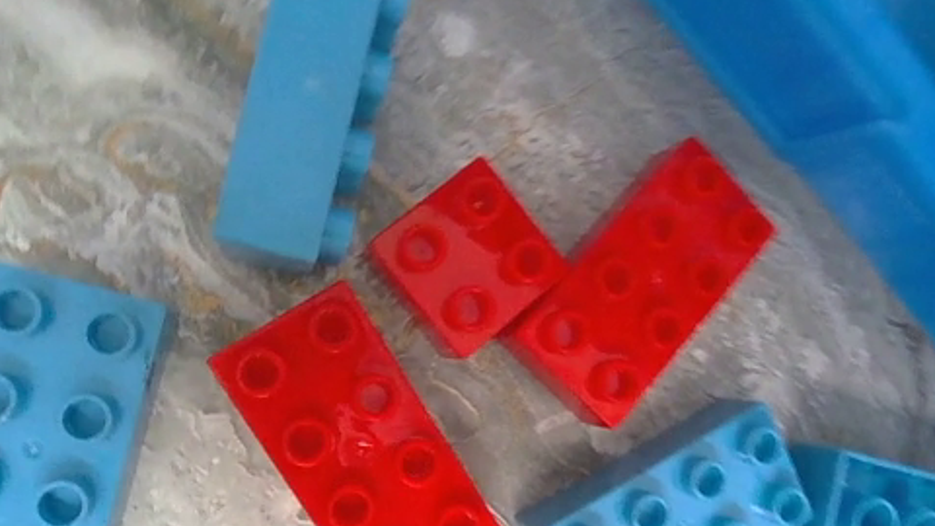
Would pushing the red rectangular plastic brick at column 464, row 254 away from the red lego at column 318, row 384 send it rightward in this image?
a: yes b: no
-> a: yes
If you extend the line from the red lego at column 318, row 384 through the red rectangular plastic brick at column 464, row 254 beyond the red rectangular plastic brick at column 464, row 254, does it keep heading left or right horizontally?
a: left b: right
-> b: right
